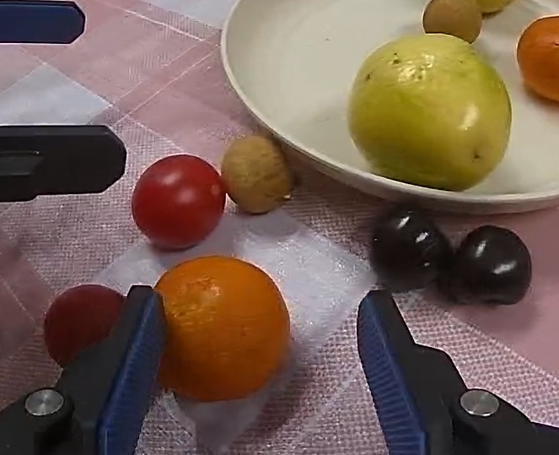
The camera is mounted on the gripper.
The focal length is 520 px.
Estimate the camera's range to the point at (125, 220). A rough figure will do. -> From the viewpoint of this photo, the point at (125, 220) is 193 millimeters away.
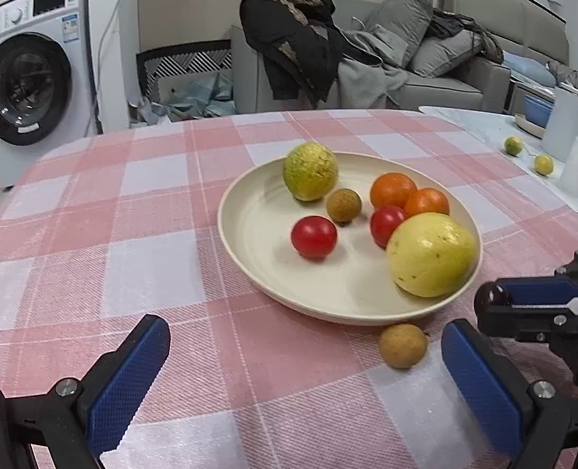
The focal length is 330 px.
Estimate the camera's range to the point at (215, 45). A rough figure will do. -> From the viewpoint of this photo, the point at (215, 45) is 1852 millimeters away.
